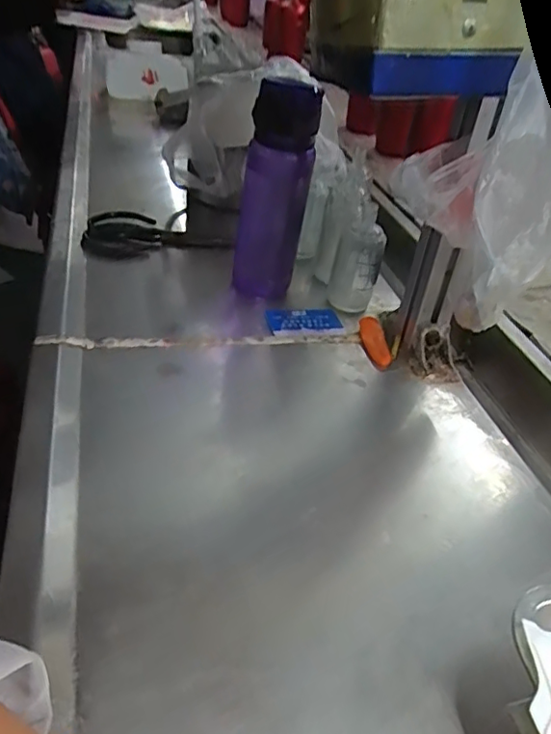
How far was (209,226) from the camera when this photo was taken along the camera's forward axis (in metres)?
0.953

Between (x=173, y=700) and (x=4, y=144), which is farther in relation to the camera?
(x=4, y=144)

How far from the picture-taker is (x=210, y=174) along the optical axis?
80.0 centimetres

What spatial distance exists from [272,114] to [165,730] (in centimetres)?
53.4

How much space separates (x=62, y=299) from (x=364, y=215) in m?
0.344

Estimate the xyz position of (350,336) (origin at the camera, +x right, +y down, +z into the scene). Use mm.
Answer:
(82, -33, 641)

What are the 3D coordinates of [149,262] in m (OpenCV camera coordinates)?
(-0.161, -0.134, 0.746)

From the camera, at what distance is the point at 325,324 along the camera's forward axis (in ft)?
2.163

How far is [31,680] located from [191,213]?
775mm

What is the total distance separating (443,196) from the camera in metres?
0.455

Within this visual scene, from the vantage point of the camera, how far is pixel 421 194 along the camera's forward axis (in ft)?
1.484

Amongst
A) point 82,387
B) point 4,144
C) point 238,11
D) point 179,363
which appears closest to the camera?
point 82,387

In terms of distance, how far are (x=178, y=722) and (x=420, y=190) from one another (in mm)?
389

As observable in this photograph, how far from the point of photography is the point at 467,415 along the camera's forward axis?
22.49 inches

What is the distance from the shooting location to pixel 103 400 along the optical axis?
1.700ft

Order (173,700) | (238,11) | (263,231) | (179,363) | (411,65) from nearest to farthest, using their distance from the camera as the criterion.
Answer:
(173,700), (411,65), (179,363), (263,231), (238,11)

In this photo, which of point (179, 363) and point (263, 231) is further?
point (263, 231)

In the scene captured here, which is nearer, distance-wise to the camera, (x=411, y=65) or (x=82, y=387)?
(x=411, y=65)

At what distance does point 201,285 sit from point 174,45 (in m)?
1.574

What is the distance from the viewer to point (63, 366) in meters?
0.527

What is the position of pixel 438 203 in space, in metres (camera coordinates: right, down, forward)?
(0.129, -0.129, 0.462)

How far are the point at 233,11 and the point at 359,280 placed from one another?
221.5 centimetres

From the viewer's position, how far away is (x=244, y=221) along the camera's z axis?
0.686m
